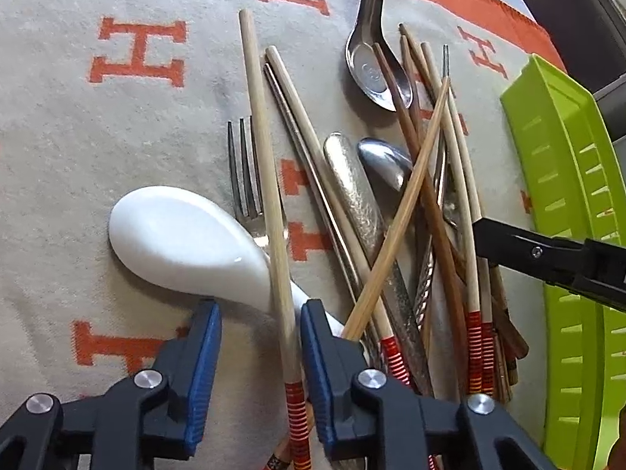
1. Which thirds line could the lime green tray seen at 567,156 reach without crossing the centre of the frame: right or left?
right
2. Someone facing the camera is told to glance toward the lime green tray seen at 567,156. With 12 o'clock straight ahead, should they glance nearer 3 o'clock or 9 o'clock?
9 o'clock
